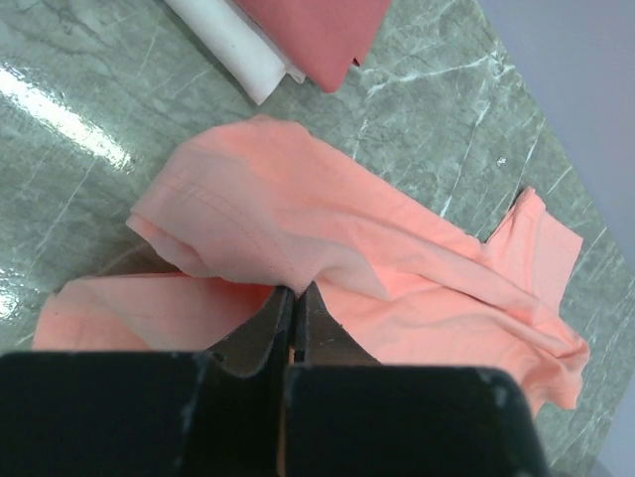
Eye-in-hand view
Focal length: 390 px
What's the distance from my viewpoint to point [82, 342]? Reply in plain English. 23.4 centimeters or so.
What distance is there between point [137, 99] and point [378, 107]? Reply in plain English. They're about 19.5 centimeters apart.
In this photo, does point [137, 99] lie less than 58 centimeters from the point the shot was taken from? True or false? true
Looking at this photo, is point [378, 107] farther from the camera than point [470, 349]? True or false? false
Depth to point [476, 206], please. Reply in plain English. About 42.5 centimeters.
